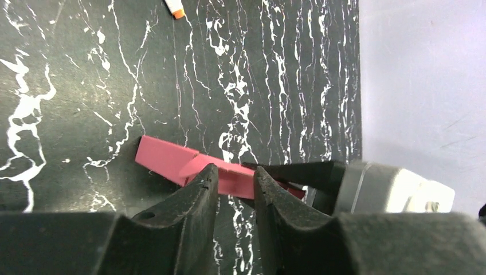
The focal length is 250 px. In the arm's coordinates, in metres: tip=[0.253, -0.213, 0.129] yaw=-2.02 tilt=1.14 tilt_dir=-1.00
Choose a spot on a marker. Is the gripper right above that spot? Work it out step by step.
Marker: at (177, 12)
Going straight down, the gripper lands at: (234, 169)
Error right in the picture ≈ 0.032 m (measured parallel to the ground, though from here the point appears left of the landing spot)
Error up in the picture ≈ 0.144 m
Picture right, in the arm's axes = (cos(yaw), sin(yaw)) = (cos(-2.02), sin(-2.02)) = (-0.434, -0.901)
Picture up, in the arm's axes = (-sin(yaw), cos(yaw)) = (0.901, -0.434)
Move = error right · picture right + error up · picture up = 0.032 · (-0.434, -0.901) + 0.144 · (0.901, -0.434) = (0.116, -0.091) m
Goal = tip + move = (0.253, -0.213) + (0.116, -0.091) = (0.369, -0.304) m
Distance to move = √(0.116² + (-0.091)²) = 0.147 m
Lined up (within 0.02 m)? 0.147 ≥ 0.02, so no
